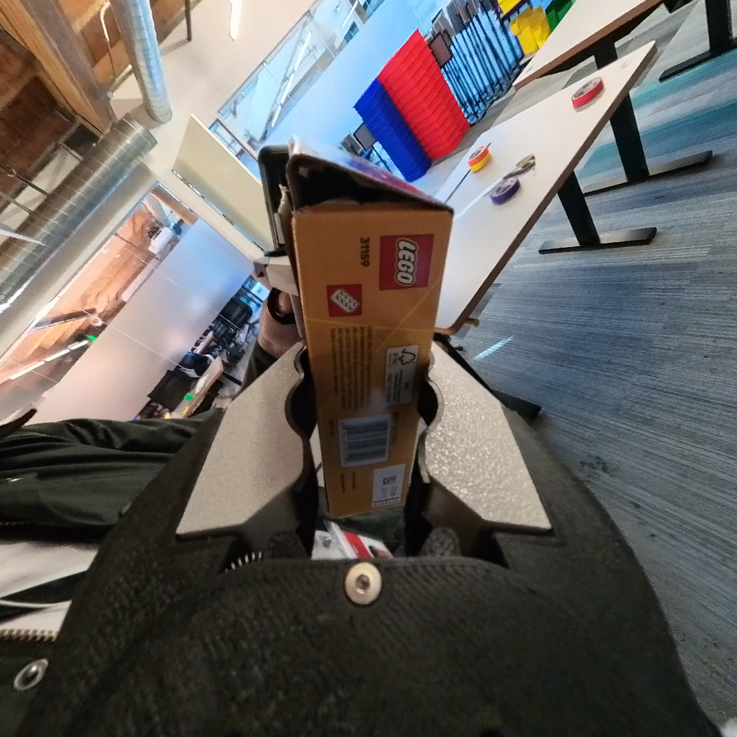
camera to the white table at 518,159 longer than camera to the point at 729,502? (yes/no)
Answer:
Yes.
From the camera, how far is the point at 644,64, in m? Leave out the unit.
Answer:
1.020
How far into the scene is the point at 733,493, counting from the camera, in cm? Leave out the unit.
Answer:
86.0
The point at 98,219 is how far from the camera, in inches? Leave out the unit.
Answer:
140.3
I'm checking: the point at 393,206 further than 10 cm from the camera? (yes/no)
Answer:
No.
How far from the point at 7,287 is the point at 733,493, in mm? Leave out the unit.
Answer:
4990
